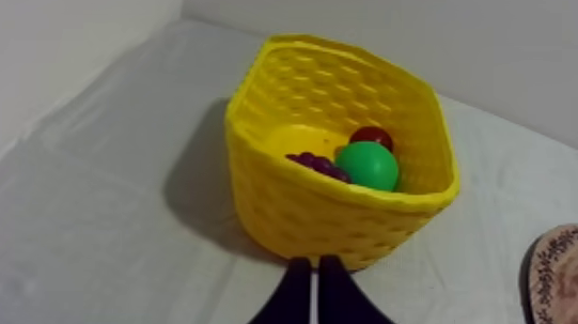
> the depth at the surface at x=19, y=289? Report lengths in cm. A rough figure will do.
About 25 centimetres
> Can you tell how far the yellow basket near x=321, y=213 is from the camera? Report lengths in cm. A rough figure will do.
About 26 centimetres
